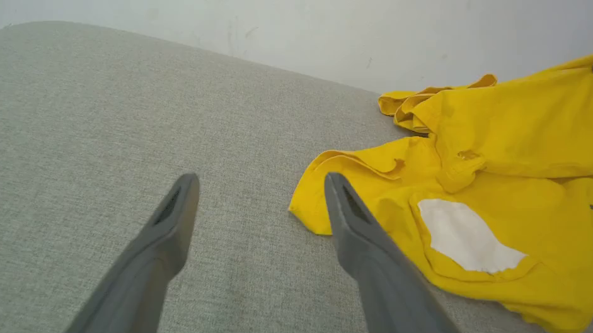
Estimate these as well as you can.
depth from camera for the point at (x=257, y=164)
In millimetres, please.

The point at (x=257, y=164) sits about 236mm away.

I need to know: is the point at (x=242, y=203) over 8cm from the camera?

Yes

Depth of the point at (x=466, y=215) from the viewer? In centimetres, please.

Depth: 23.8cm.

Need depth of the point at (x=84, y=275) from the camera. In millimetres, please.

Around 154mm.

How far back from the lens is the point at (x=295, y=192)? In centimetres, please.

It's 21.3cm away.

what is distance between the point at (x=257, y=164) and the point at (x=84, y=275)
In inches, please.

I'd say 5.0in.

